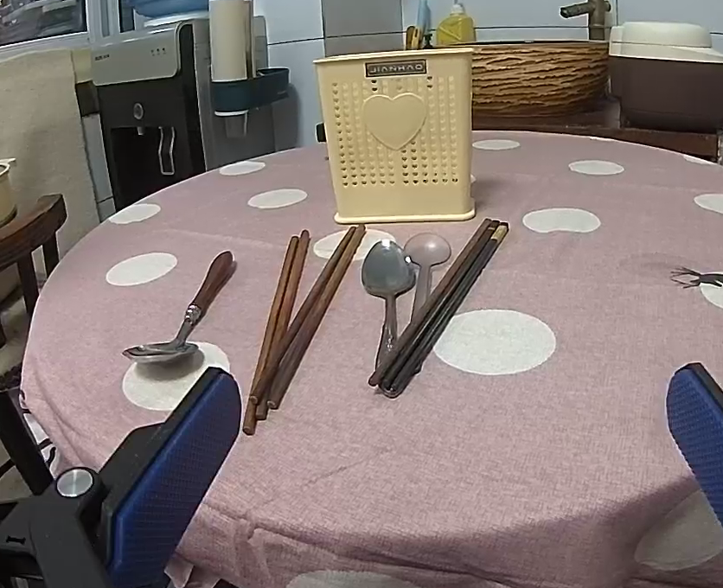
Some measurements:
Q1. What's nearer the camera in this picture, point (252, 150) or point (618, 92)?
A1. Point (618, 92).

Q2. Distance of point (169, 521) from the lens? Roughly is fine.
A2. Approx. 3 in.

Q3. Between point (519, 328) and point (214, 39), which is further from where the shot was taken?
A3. Point (214, 39).

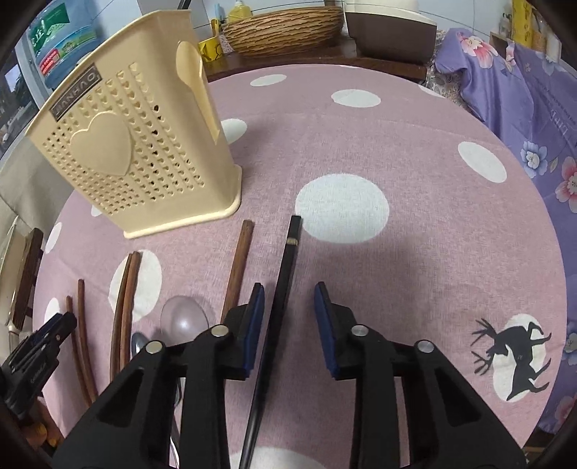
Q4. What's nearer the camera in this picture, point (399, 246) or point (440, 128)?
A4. Point (399, 246).

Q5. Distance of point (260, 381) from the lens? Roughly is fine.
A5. Approx. 4 in.

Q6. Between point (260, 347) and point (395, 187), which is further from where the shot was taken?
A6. Point (395, 187).

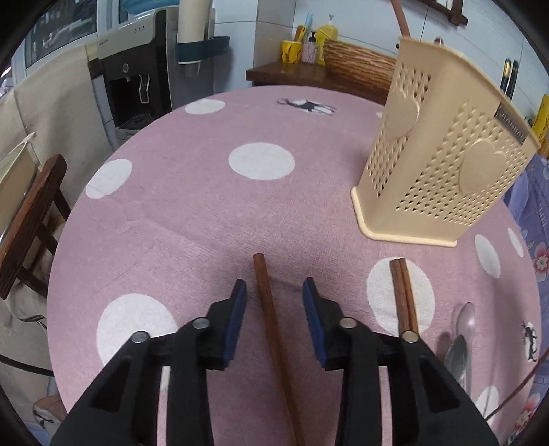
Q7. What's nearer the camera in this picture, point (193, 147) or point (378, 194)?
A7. Point (378, 194).

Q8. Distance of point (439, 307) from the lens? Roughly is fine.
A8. Approx. 5 in.

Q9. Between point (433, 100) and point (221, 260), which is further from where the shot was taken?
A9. Point (221, 260).

